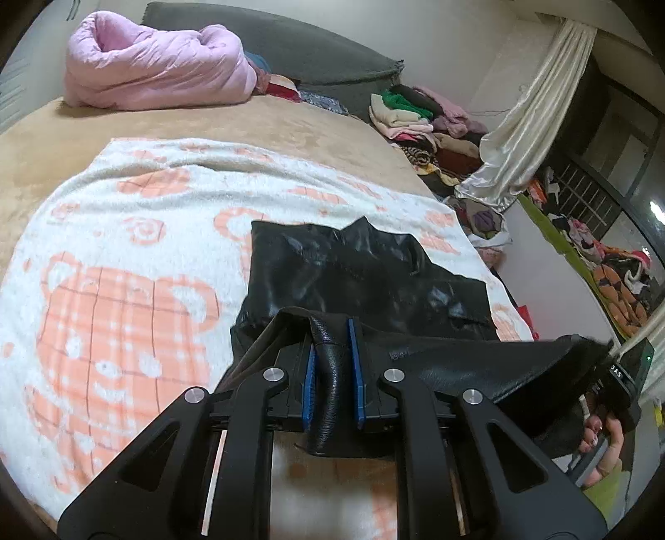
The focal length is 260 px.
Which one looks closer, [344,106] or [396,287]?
[396,287]

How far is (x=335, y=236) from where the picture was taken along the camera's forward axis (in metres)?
0.420

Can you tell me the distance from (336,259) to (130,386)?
0.930ft

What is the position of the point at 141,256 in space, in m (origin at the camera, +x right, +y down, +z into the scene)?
(-0.235, -0.010, 0.248)

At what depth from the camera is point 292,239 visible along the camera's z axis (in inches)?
13.18

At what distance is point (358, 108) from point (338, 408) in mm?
2056

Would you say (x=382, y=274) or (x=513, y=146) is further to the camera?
(x=513, y=146)

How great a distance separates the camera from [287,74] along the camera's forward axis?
56.30 inches

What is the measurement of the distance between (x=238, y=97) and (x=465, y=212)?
1.479 m

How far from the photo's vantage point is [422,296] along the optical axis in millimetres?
373

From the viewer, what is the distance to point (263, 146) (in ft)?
2.076

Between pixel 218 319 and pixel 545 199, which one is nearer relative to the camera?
pixel 218 319

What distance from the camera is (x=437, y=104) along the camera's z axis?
144.9cm

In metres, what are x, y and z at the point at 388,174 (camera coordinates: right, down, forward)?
(0.202, -0.335, 0.889)

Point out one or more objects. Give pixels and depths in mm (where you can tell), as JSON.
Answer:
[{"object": "towel", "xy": [124, 258], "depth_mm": 234}, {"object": "bed", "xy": [62, 137]}, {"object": "garment", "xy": [366, 270], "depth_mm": 353}]

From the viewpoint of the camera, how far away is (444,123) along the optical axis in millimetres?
1472

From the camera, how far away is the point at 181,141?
0.452 meters

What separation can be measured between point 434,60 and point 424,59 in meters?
0.106
